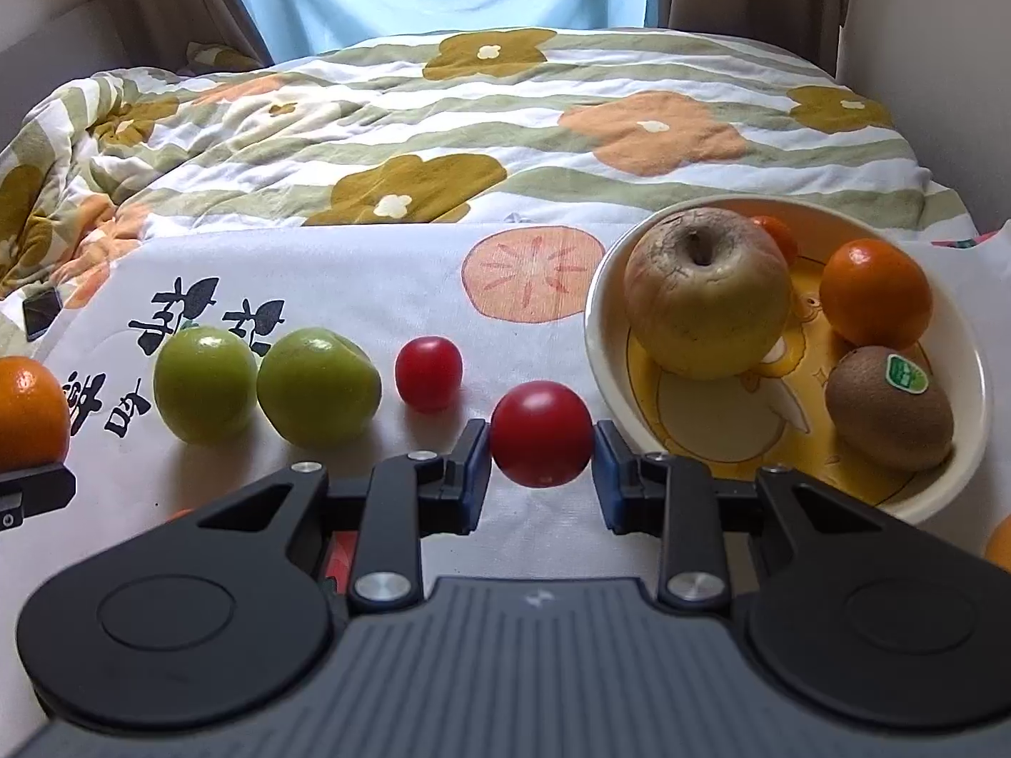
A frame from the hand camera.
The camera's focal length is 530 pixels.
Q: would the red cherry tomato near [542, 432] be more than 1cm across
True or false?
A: True
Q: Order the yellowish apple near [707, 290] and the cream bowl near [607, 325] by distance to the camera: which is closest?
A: The yellowish apple is the nearer one.
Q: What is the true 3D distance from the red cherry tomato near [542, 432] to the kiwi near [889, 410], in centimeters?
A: I'd say 14.4cm.
